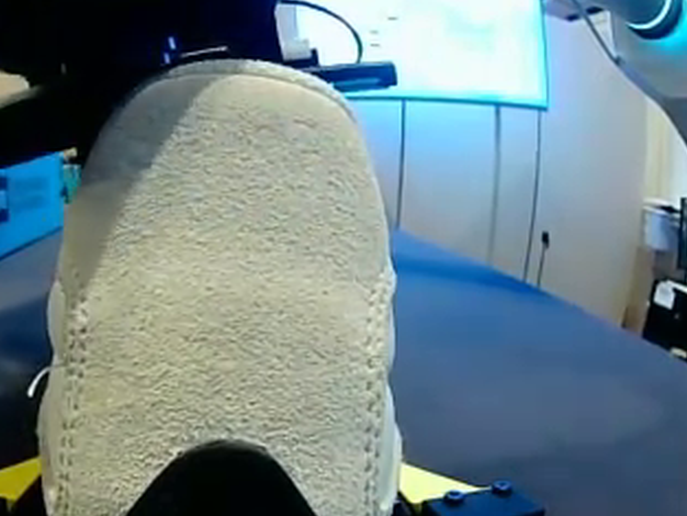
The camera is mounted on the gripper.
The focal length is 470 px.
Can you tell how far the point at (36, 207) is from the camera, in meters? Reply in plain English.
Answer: Seen from the camera, the point at (36, 207) lies at a depth of 0.550 meters.
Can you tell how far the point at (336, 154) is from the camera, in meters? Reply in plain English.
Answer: Seen from the camera, the point at (336, 154) lies at a depth of 0.099 meters.
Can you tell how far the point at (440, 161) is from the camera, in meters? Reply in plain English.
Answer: Seen from the camera, the point at (440, 161) lies at a depth of 2.280 meters.
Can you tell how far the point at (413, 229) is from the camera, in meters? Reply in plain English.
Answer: Seen from the camera, the point at (413, 229) lies at a depth of 2.353 meters.
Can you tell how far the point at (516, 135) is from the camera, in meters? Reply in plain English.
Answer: Seen from the camera, the point at (516, 135) lies at a depth of 2.364 meters.
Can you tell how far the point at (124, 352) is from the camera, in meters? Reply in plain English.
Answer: Seen from the camera, the point at (124, 352) lies at a depth of 0.077 meters.
